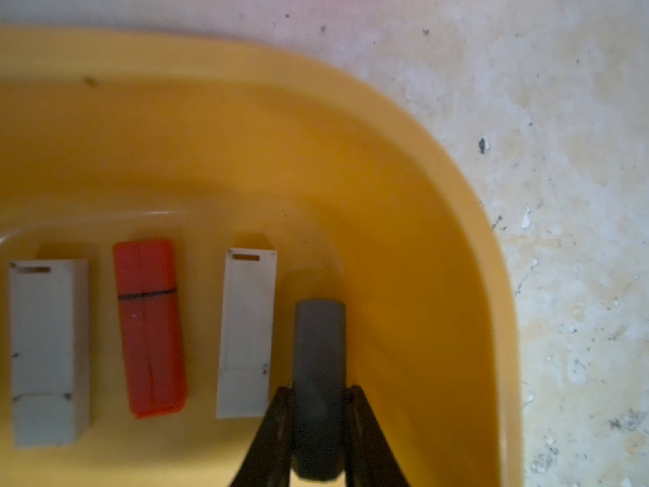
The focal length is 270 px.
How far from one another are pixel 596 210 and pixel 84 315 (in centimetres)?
21.9

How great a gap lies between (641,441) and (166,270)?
0.237 m

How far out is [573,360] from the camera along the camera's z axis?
0.131 m

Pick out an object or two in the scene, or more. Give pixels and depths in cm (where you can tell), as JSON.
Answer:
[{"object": "orange drive", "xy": [150, 329], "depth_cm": 9.1}, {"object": "storage box", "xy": [431, 190]}, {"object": "white drive", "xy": [46, 350], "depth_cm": 8.5}, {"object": "grey flash drive", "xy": [319, 337]}]

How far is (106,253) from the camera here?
0.306 feet

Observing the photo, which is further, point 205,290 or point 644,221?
point 644,221

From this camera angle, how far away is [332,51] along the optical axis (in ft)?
0.357

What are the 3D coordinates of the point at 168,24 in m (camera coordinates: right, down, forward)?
(-0.057, -0.075, 0.100)

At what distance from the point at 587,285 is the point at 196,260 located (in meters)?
0.177

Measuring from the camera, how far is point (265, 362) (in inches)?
3.82

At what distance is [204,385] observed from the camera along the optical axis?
0.100m

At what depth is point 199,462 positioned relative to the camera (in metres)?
0.101

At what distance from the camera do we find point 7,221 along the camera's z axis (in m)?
0.085

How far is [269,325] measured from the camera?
0.097 meters

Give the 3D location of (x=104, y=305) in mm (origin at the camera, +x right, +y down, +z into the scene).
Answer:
(-75, 20, 94)

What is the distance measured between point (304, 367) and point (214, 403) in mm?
40

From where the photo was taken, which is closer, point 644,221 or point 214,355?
point 214,355
